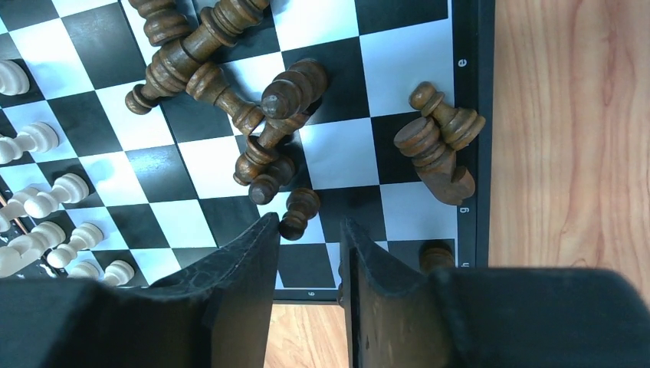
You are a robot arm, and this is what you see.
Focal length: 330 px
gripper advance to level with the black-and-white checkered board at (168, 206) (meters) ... 0.024
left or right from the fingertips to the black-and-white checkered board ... left
